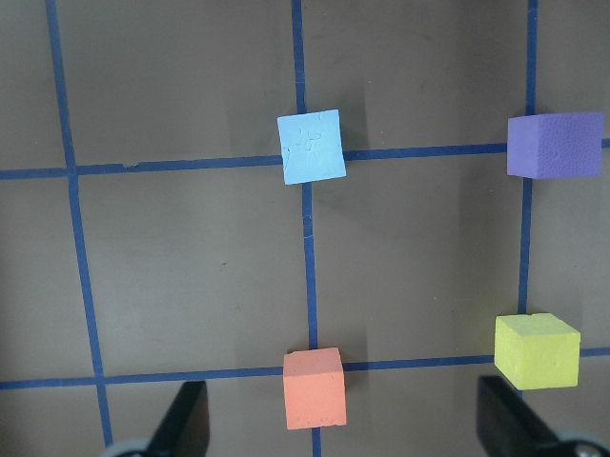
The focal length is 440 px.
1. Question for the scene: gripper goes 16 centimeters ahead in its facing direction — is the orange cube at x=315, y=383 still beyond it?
Yes.
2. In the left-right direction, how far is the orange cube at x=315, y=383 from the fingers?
0.5 centimeters left.
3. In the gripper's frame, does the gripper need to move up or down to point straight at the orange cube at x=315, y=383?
Down.
